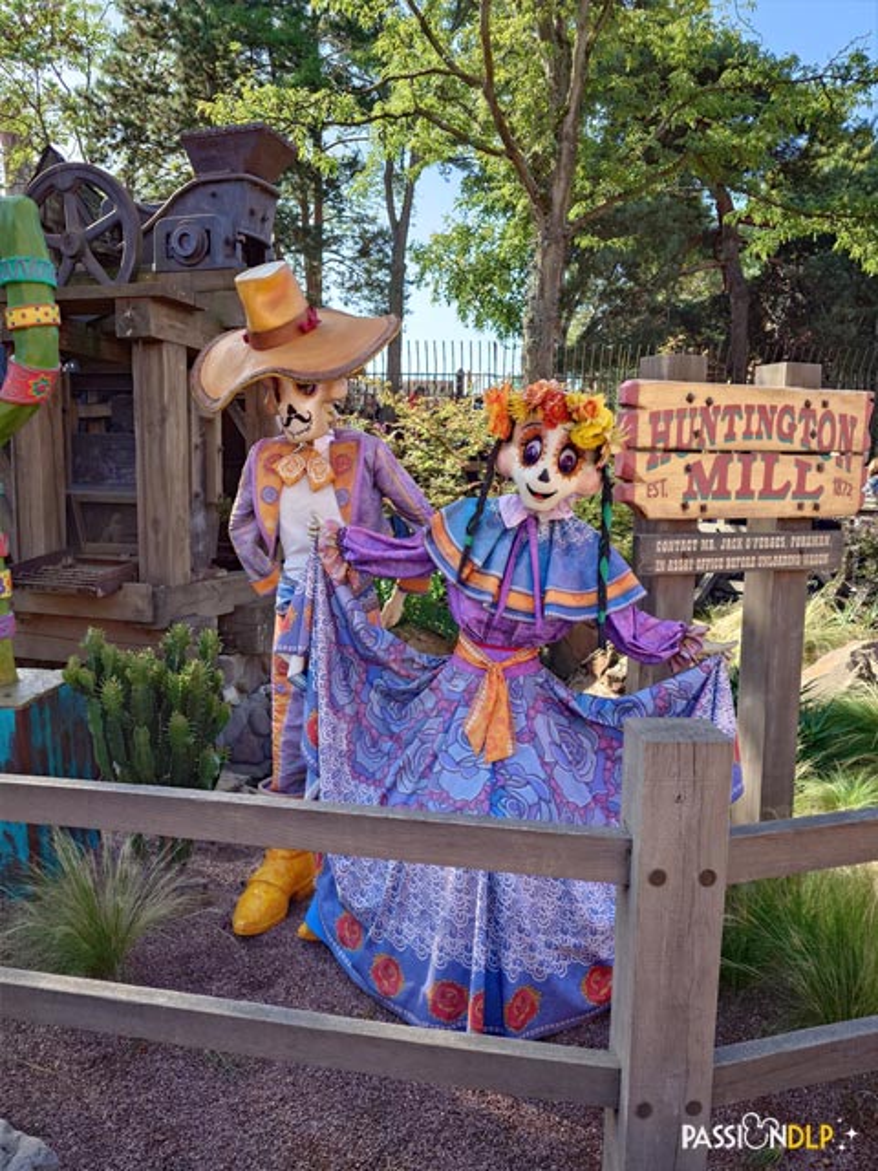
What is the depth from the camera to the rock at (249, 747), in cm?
475.8
